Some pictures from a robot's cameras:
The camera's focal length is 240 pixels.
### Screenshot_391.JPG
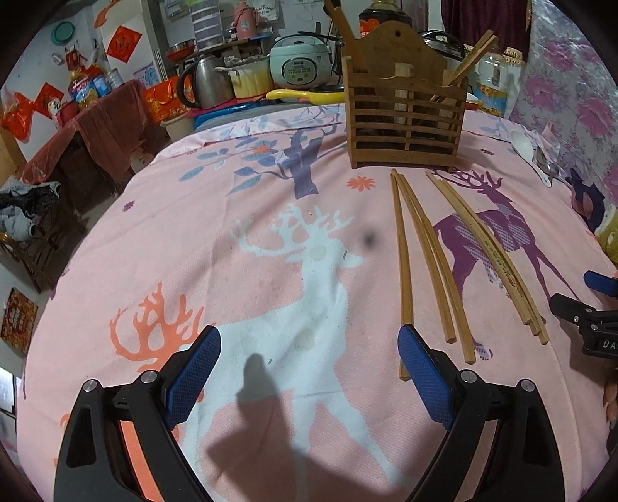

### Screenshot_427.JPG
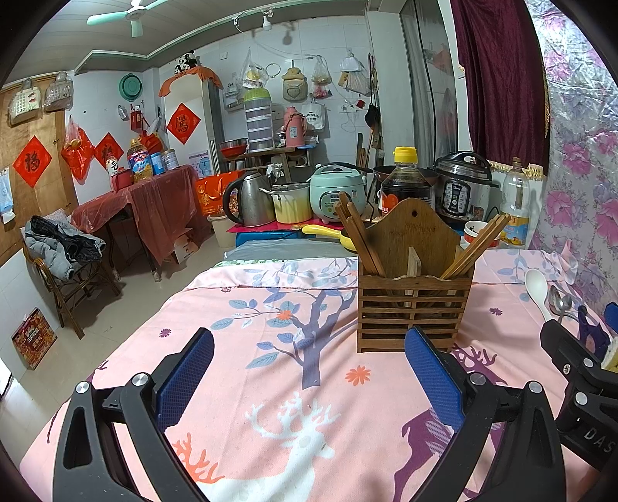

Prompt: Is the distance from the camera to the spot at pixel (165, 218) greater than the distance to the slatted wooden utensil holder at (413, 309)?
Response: Yes.

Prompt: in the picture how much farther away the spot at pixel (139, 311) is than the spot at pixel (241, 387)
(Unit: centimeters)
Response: About 100.3 cm.

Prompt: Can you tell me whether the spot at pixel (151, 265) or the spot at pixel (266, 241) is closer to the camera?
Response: The spot at pixel (266, 241).

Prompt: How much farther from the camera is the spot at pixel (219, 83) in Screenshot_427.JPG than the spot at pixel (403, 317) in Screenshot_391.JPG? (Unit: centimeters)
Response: 167.9 cm.

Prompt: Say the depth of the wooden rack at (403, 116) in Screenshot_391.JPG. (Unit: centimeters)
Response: About 21.6 cm.

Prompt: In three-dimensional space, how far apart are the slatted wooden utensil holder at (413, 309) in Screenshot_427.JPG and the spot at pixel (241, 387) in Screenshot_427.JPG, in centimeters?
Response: About 23.5 cm.

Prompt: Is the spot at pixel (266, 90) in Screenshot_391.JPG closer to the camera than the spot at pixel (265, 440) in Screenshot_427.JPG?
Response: No.

